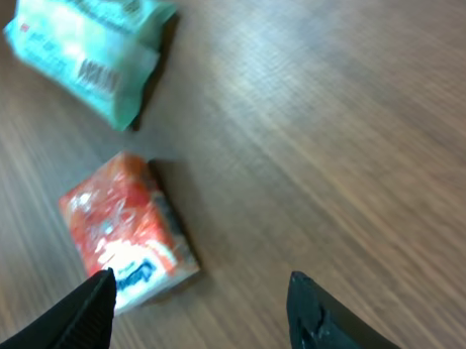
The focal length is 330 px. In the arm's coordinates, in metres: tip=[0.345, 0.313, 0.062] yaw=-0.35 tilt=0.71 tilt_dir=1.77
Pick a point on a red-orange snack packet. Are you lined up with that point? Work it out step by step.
Red-orange snack packet: pixel (128, 238)
Going straight down, the gripper lands at: (263, 259)
Gap right in the picture ~ -0.060 m
Gap up in the picture ~ 0.010 m
Picture right, in the arm's axes = (cos(yaw), sin(yaw)) = (cos(-0.35), sin(-0.35)) = (0.939, -0.343)
Picture up, in the arm's axes = (-sin(yaw), cos(yaw)) = (0.343, 0.939)
Move = gap right * picture right + gap up * picture up = -0.060 * (0.939, -0.343) + 0.010 * (0.343, 0.939) = (-0.053, 0.030) m
Target = tip + move = (0.345, 0.313) + (-0.053, 0.030) = (0.292, 0.343) m
Length of the move = sqrt((-0.053)**2 + 0.030**2) = 0.061 m
Lined up (within 0.02 m)? 0.061 >= 0.02, so no
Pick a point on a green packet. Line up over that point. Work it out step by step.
Green packet: pixel (84, 30)
Going straight down, the gripper lands at: (263, 259)
Gap right in the picture ~ -0.095 m
Gap up in the picture ~ 0.129 m
Picture right, in the arm's axes = (cos(yaw), sin(yaw)) = (cos(-0.35), sin(-0.35)) = (0.939, -0.343)
Picture up, in the arm's axes = (-sin(yaw), cos(yaw)) = (0.343, 0.939)
Move = gap right * picture right + gap up * picture up = -0.095 * (0.939, -0.343) + 0.129 * (0.343, 0.939) = (-0.045, 0.154) m
Target = tip + move = (0.345, 0.313) + (-0.045, 0.154) = (0.300, 0.467) m
Length of the move = sqrt((-0.045)**2 + 0.154**2) = 0.160 m
Already lined up (within 0.02 m)? 0.160 >= 0.02, so no
